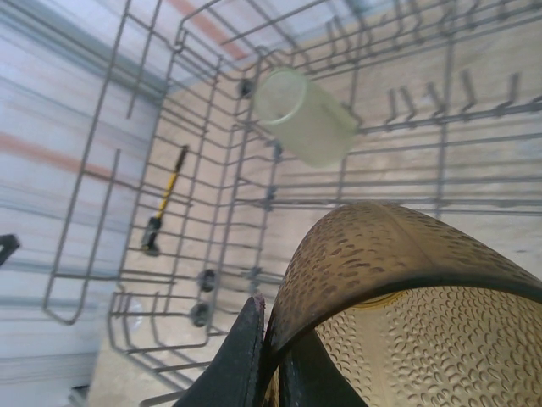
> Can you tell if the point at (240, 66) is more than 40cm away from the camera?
Yes
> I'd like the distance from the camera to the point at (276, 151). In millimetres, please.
~508mm
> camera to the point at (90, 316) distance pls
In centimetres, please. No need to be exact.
~76cm
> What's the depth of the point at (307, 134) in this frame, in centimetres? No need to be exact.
~34cm
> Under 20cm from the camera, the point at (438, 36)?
No
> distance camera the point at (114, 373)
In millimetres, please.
~640mm
